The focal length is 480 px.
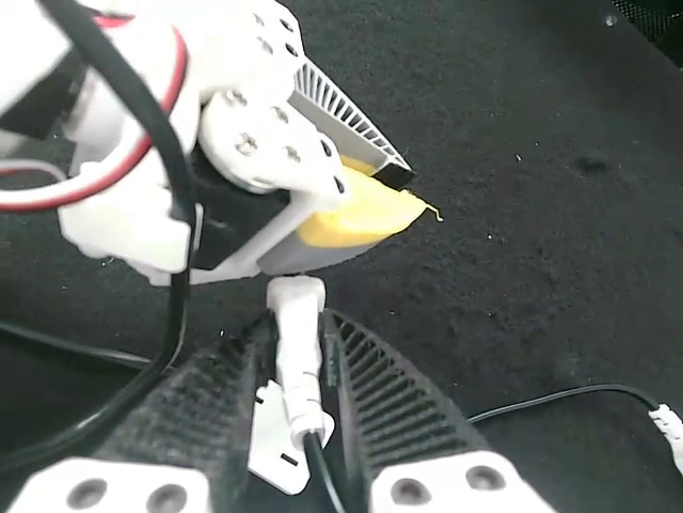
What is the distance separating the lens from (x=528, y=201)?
27.3 centimetres

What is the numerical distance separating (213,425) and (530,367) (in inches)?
7.33

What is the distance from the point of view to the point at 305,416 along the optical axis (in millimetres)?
108

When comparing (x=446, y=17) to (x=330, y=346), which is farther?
(x=446, y=17)

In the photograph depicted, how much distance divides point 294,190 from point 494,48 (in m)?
0.27

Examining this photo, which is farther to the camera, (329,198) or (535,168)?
(535,168)

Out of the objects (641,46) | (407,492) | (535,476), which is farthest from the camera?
(641,46)

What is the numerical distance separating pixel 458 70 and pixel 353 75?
70 millimetres

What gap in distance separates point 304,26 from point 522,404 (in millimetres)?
239

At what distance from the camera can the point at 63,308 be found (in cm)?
19.6

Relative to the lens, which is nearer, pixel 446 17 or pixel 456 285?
pixel 456 285

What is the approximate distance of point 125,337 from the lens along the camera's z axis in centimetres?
19.7

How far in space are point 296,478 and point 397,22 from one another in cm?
26.8

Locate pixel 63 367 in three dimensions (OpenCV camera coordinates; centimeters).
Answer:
(-10.4, 4.5, 18.7)

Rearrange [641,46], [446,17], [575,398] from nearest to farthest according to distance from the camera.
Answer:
[575,398], [446,17], [641,46]

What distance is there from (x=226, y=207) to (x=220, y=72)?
27 mm

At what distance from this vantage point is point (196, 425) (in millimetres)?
86

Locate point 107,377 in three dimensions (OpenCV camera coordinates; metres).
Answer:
(-0.089, 0.050, 0.189)

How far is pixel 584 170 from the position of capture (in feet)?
0.96

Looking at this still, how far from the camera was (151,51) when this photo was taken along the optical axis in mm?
86

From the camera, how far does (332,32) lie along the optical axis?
11.58 inches

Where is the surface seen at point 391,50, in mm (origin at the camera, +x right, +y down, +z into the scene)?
(34, -122, 298)

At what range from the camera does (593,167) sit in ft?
0.98
